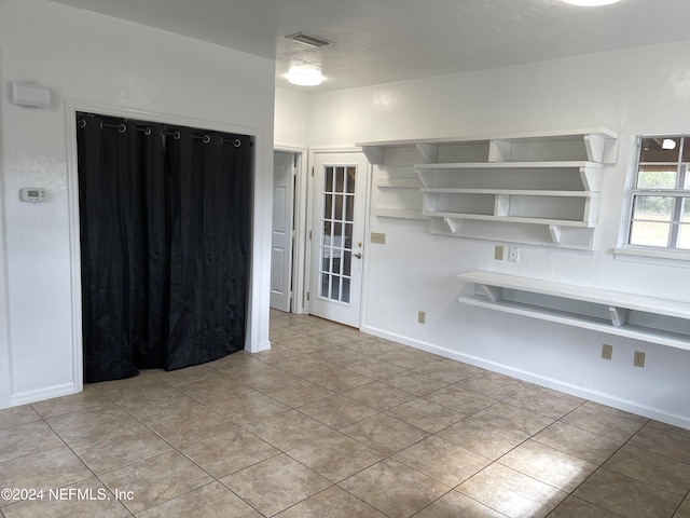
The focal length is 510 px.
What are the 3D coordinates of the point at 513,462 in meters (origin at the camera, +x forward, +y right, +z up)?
(2.92, 0.97, -1.17)

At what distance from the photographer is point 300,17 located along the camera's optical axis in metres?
3.27

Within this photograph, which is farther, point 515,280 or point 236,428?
point 515,280

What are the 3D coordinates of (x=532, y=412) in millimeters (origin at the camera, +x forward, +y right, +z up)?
(3623, 1339, -1100)

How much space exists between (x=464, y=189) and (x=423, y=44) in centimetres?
121

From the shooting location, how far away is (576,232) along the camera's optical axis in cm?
386

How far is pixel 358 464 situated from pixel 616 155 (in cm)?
278

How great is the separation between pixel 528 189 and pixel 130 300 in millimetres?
3239

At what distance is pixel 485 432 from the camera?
3281 mm

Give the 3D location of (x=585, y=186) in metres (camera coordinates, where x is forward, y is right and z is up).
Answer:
(3.59, 1.71, 0.52)

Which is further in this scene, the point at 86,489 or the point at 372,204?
the point at 372,204

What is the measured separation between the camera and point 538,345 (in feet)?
13.6

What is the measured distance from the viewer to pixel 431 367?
4492mm

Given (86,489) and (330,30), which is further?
(330,30)

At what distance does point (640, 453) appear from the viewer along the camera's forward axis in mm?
3088

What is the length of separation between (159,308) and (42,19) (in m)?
2.10

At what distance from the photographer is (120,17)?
3.46 meters

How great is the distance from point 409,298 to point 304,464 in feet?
8.34

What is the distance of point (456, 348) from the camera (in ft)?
15.5

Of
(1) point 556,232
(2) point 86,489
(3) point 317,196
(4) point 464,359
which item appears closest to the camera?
(2) point 86,489

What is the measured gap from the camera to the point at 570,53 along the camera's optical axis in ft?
12.4

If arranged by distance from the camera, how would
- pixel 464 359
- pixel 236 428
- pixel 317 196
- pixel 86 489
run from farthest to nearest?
pixel 317 196, pixel 464 359, pixel 236 428, pixel 86 489

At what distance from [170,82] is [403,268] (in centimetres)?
269
